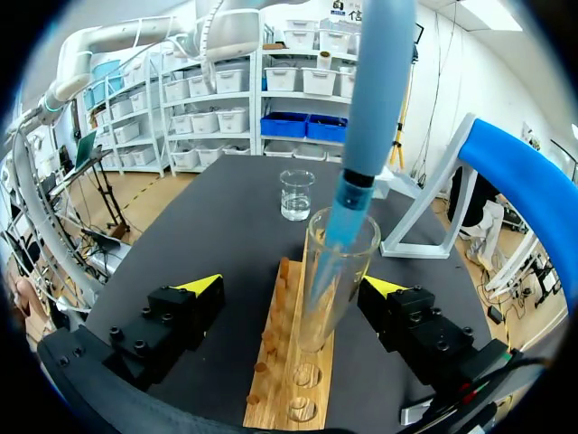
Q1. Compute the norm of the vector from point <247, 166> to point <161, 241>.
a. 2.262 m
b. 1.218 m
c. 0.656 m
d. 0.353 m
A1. d

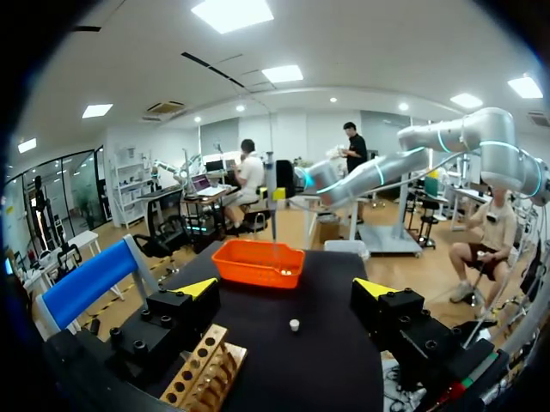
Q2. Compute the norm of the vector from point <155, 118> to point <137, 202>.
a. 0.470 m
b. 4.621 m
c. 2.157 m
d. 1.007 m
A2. c

